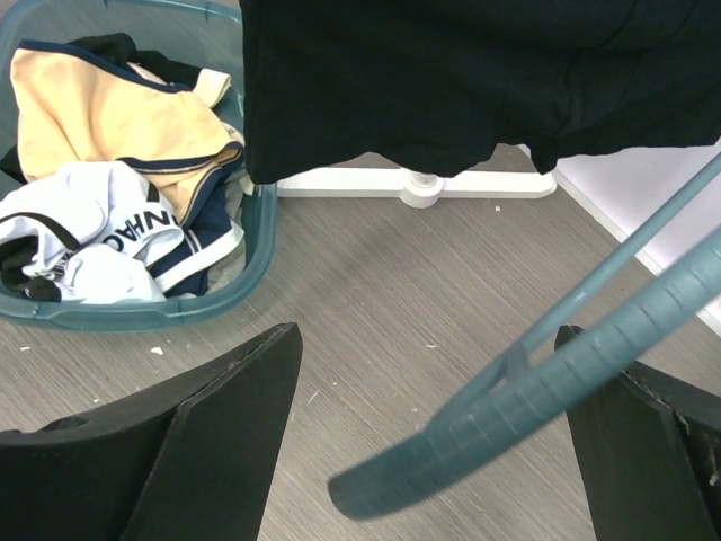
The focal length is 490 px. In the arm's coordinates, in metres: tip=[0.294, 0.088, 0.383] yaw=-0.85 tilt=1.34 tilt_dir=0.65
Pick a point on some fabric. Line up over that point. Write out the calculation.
Fabric: at (418, 81)
Spot straight below the gripper: (314, 457)
Error right in the image ≈ 0.009 m
Error up in the image ≈ 0.157 m
Image right, in the arm's axes = (cos(yaw), sin(yaw)) = (cos(-0.85), sin(-0.85)) = (0.660, -0.751)
Image up, in the arm's axes = (-sin(yaw), cos(yaw)) = (0.751, 0.660)
Move = error right · image right + error up · image up = 0.009 · (0.660, -0.751) + 0.157 · (0.751, 0.660) = (0.124, 0.097) m
Goal = tip + move = (0.294, 0.088) + (0.124, 0.097) = (0.418, 0.185) m
Distance to move = √(0.124² + 0.097²) = 0.157 m
Already lined up (within 0.02 m)? 0.157 ≥ 0.02, so no
